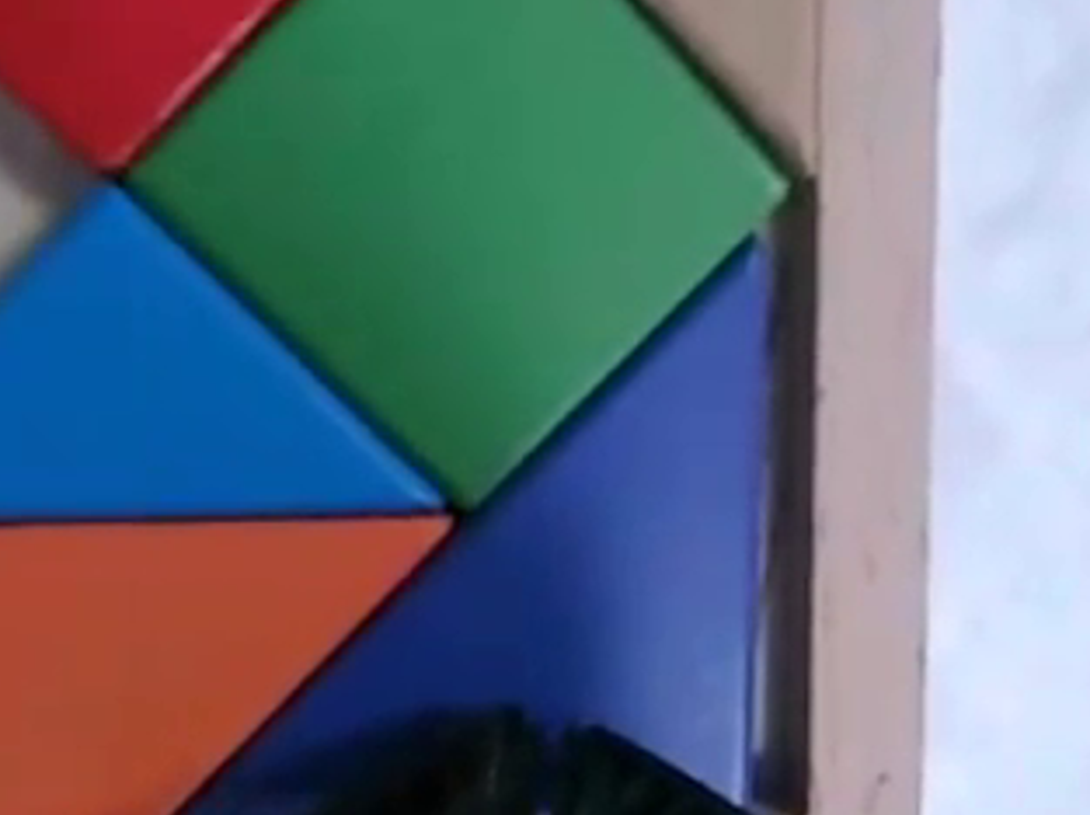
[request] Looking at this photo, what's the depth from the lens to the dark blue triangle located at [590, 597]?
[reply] about 12.2cm
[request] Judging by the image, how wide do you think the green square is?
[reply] about 3.4cm
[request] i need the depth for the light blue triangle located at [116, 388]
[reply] about 11.4cm
